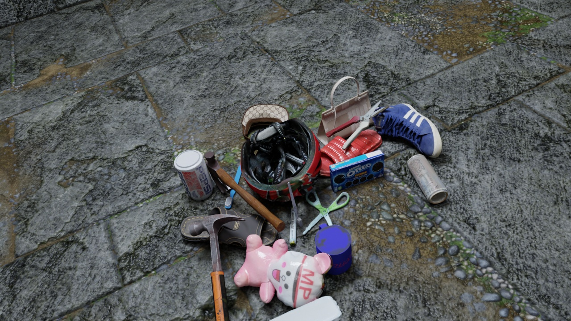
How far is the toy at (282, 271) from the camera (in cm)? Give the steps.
Edge pixels: (244, 261), (323, 288)
Physical span parallel to the image plane ≈ 18.4 cm
Apparent span = √((323 − 244)² + (288 − 261)²) = 83 px
Focal length ≈ 410 px
Distance from the camera = focal length × physical span / apparent span = 410 × 18.4 / 83 = 90.9 cm
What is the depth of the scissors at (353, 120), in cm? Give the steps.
Edge pixels: (342, 149), (387, 105)
Physical span parallel to the image plane ≈ 17.9 cm
Apparent span = √((387 − 342)² + (149 − 105)²) = 63 px
Distance from the camera = focal length × physical span / apparent span = 410 × 17.9 / 63 = 116.5 cm
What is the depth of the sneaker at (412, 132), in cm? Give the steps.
Edge pixels: (372, 117), (441, 149)
Physical span parallel to the image plane ≈ 21.6 cm
Apparent span = √((441 − 372)² + (149 − 117)²) = 76 px
Distance from the camera = focal length × physical span / apparent span = 410 × 21.6 / 76 = 116.5 cm
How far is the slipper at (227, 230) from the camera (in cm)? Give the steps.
Edge pixels: (181, 222), (278, 233)
Physical span parallel to the image plane ≈ 24.4 cm
Apparent span = √((278 − 181)² + (233 − 222)²) = 98 px
Distance from the camera = focal length × physical span / apparent span = 410 × 24.4 / 98 = 102.1 cm
